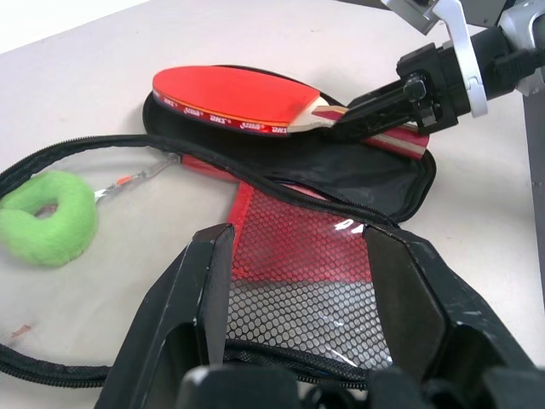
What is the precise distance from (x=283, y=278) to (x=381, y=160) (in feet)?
0.461

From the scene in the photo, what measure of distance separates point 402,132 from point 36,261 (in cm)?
26.9

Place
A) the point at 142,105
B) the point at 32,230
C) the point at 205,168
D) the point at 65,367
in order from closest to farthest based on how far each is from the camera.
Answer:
the point at 65,367, the point at 32,230, the point at 205,168, the point at 142,105

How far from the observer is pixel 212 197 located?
9.59 inches

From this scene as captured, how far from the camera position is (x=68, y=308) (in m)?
0.184

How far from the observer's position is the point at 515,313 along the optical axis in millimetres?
201

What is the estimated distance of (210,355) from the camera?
0.223 ft

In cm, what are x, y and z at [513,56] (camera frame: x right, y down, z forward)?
(14.6, -9.1, 20.1)

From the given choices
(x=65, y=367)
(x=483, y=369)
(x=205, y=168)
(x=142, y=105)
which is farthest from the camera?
(x=142, y=105)

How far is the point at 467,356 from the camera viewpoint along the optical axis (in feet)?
0.210

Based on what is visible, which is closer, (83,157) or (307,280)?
(307,280)

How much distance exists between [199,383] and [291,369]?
113 millimetres

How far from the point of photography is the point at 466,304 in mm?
65

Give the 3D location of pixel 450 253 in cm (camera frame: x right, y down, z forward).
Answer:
(12.2, 3.2, 22.7)

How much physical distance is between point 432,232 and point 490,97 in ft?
0.325

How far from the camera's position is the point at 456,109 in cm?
22.7

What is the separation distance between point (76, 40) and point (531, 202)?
0.541 meters

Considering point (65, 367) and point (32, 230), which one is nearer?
point (65, 367)

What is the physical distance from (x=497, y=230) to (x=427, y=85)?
0.117m

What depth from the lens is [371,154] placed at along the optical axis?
0.278m

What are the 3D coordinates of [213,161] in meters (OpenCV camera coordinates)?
(-0.043, -0.033, 0.248)

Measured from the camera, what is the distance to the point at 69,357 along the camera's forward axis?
0.166 m

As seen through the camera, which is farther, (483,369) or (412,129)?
(412,129)
